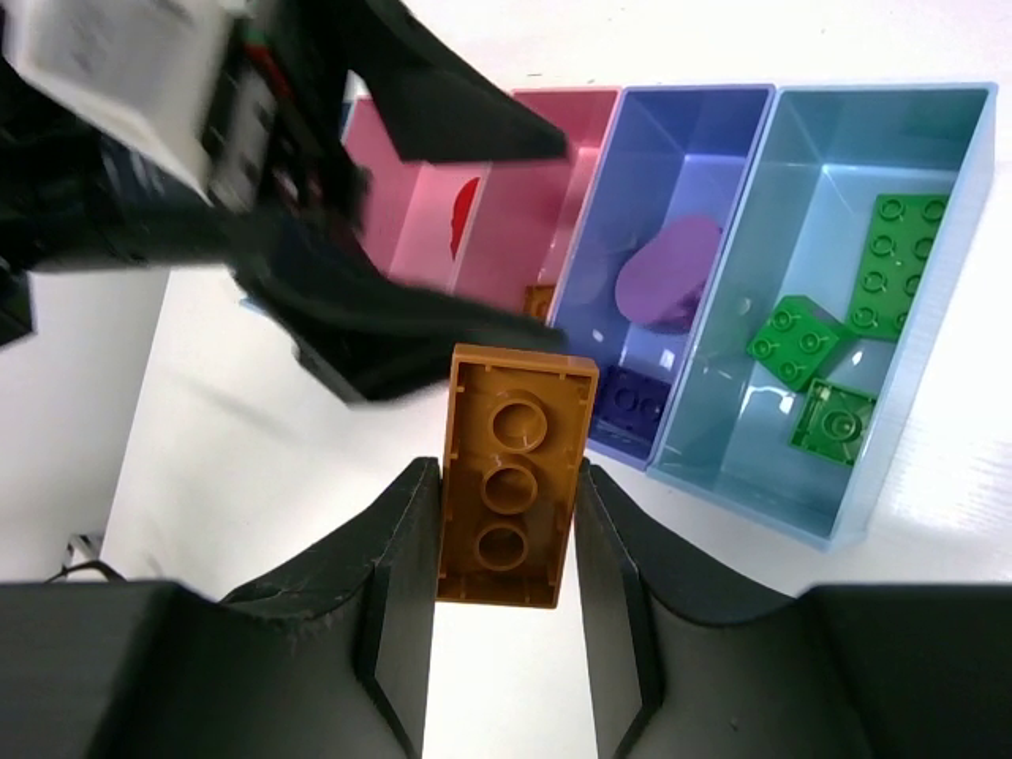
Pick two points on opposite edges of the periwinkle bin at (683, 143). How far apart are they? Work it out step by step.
Actual size ≈ 16.1 cm
Edge pixels: (597, 397), (700, 87)
Size in pixels = √((700 - 597)² + (397 - 87)²) = 327 px
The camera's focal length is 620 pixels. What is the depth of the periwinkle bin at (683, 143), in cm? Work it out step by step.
Distance = focal length × actual size / size in pixels = 620 × 16.1 / 327 = 30.5 cm
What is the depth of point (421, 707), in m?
0.109
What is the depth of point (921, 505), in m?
0.256
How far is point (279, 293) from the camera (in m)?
0.161
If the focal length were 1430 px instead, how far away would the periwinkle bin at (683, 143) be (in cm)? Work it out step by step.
Distance = focal length × actual size / size in pixels = 1430 × 16.1 / 327 = 70.4 cm
